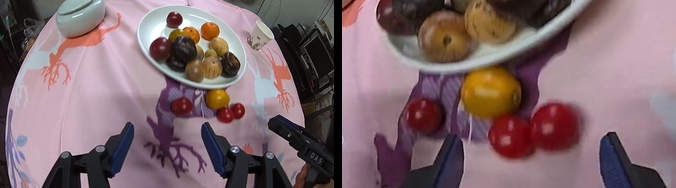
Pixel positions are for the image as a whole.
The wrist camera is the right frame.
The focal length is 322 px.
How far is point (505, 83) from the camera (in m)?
0.208
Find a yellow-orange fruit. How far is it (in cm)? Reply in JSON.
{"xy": [491, 92], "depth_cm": 20.6}
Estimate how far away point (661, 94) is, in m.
0.188
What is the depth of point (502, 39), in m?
0.235
